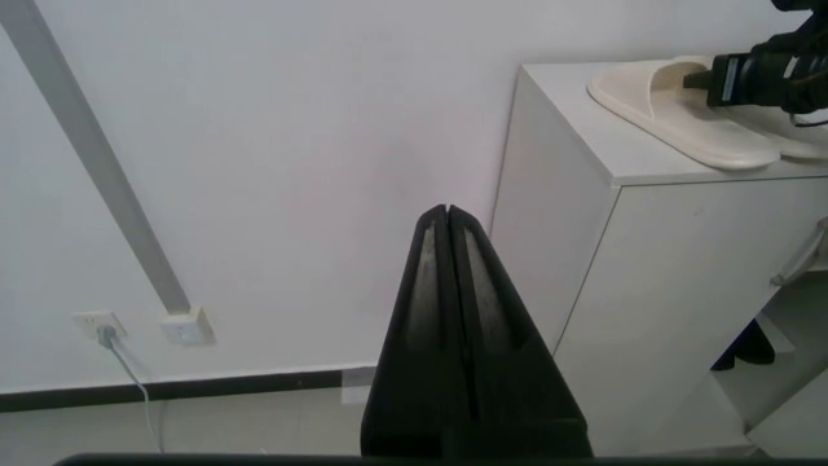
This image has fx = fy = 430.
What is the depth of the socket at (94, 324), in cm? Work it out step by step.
True size ~ 7.2 cm
Edge pixels: (77, 325), (119, 323)
Size in the image = sqrt((119 - 77)**2 + (325 - 323)**2) = 42 px
Depth = focal length * true size / size in the image = 430 * 7.2 / 42 = 73.7 cm
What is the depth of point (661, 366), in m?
0.544
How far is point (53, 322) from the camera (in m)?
0.740
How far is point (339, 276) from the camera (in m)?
0.734
